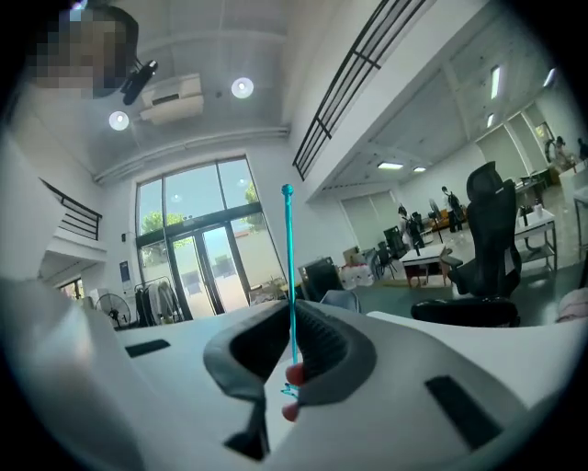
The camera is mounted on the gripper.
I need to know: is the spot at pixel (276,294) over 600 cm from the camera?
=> No
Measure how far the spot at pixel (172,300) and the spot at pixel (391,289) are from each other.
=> 419 cm
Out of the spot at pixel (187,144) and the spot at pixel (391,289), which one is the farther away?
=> The spot at pixel (187,144)
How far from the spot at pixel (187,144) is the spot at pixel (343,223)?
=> 481 cm
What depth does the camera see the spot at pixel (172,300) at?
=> 215 cm
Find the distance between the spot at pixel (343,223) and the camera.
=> 385 cm
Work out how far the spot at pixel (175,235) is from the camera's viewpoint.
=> 279 cm
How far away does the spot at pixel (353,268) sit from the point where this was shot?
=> 281 cm
